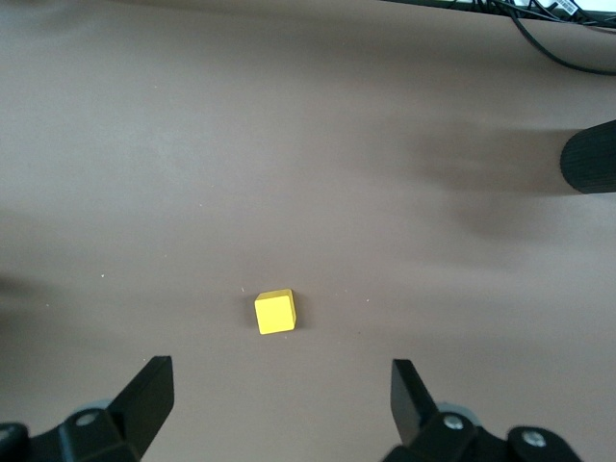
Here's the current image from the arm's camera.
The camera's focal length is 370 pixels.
Q1. How far is the fingertip position from the yellow block at pixel <274, 307>?
A) 149 inches
B) 68 inches
C) 31 inches
D) 14 inches
A1. D

